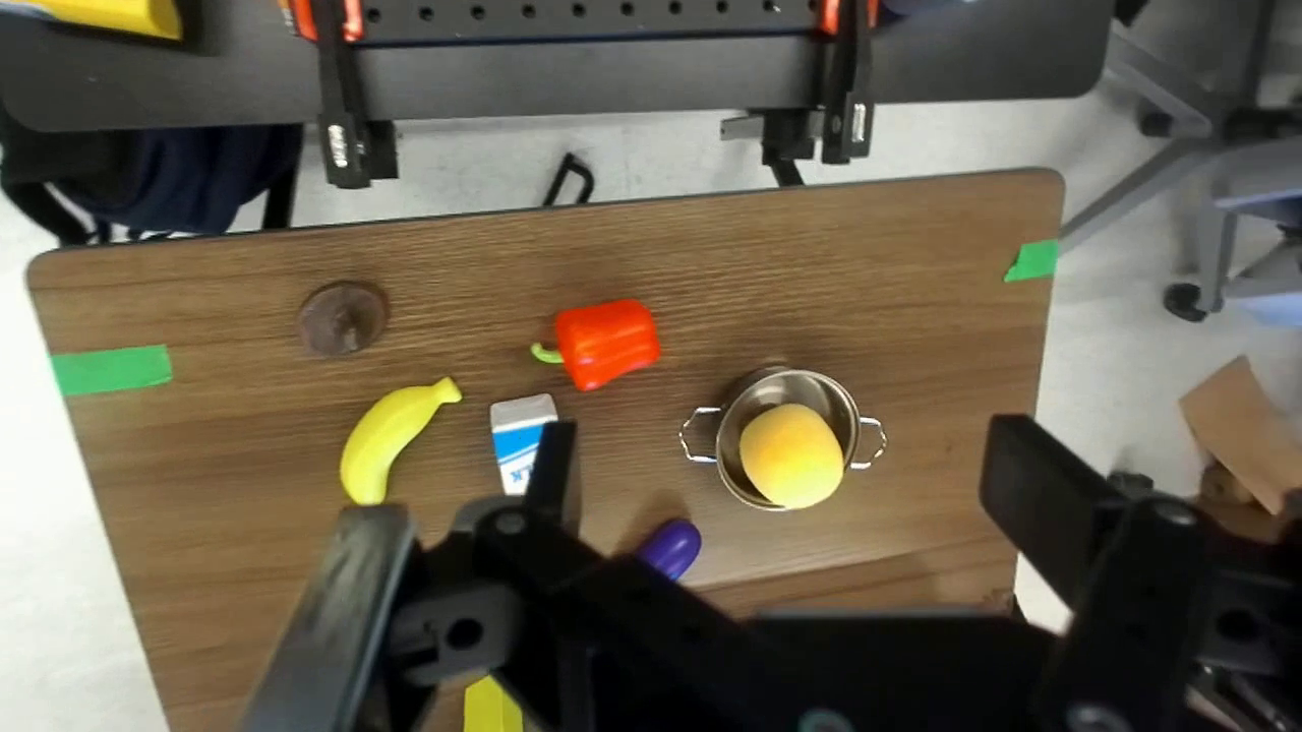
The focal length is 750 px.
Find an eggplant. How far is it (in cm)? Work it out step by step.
Pixel: (671, 548)
Opposite edges: (653, 530), (693, 563)
Size in pixels = √((693 − 653)² + (563 − 530)²) = 52 px
Actual size ≈ 3.7 cm
Distance = focal length × actual size ÷ size in pixels = 750 × 3.7 ÷ 52 = 53.4 cm
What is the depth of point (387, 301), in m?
0.442
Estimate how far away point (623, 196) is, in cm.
110.2
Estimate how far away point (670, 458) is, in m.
0.508
